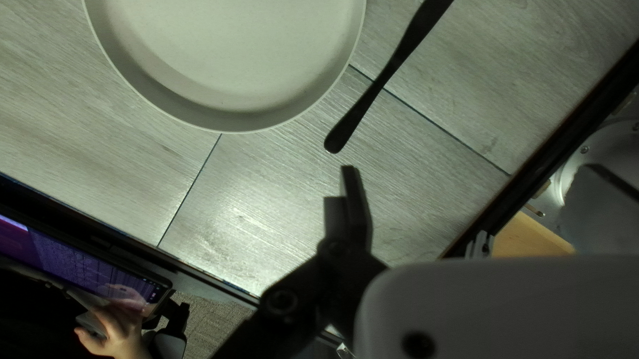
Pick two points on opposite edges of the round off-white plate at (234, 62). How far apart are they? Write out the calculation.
Real span ≈ 22.2 cm
Edges: (114, 66), (345, 66)
Span in pixels = 345 - 114 = 231 px
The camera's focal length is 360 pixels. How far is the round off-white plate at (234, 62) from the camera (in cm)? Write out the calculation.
Distance from the camera = focal length * real span / span in pixels = 360 * 22.2 / 231 = 34.6 cm
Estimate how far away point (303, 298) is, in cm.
9.9
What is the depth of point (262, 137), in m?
0.396
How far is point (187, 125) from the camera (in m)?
0.390
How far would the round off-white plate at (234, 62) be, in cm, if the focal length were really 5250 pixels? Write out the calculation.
Distance from the camera = focal length * real span / span in pixels = 5250 * 22.2 / 231 = 504.5 cm
